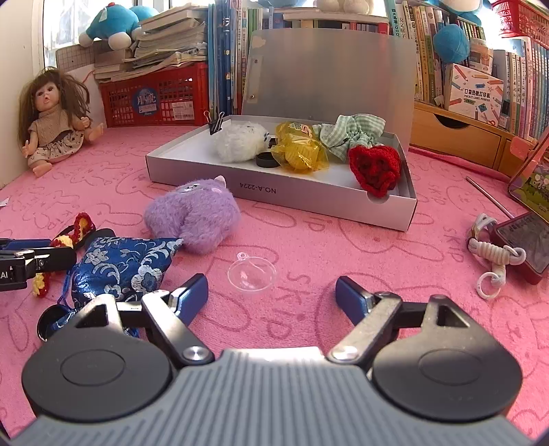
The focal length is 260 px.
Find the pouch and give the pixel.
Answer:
(120, 266)

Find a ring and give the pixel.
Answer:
(494, 257)

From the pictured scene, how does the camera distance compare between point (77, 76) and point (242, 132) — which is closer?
point (242, 132)

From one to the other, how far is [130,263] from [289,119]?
0.36m

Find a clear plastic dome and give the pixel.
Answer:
(252, 276)

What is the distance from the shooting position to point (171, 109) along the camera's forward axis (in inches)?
20.73

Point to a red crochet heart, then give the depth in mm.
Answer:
(376,168), 248 mm

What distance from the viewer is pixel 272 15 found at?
38.9 cm

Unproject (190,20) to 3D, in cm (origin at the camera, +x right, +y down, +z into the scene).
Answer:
(-16.9, -41.2, 39.2)

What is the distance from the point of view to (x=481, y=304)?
0.461 ft

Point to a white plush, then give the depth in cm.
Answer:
[240, 142], 31.2 cm

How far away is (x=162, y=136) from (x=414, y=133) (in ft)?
1.61

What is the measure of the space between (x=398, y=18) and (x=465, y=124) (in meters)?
0.24

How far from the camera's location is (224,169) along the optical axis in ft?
0.80

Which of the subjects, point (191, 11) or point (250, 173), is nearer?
point (250, 173)

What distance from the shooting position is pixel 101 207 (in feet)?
0.81

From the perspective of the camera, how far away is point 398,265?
0.598ft

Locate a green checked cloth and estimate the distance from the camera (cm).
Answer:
[353, 134], 33.2 cm

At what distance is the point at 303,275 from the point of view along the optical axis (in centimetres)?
17.4

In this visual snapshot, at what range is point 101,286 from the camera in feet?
0.40

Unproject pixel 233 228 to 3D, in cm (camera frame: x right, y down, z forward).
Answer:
(-3.0, 0.8, 19.9)

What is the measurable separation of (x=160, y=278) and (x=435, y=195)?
314 millimetres

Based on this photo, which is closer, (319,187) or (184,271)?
(184,271)
